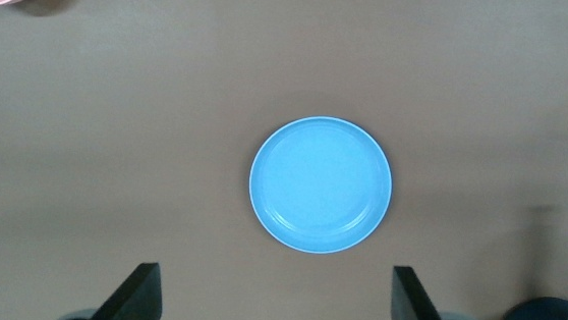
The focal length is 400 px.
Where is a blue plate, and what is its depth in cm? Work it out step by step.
Location: (320, 180)
Edge pixels: (257, 153), (383, 216)
Size in pixels = sqrt((383 - 257)**2 + (216 - 153)**2) = 141 px
Physical size ~ 19.9 cm
Depth = focal length * physical size / size in pixels = 400 * 19.9 / 141 = 56.5 cm
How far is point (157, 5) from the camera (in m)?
0.53
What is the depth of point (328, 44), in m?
0.54
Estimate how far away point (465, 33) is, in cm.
53.3
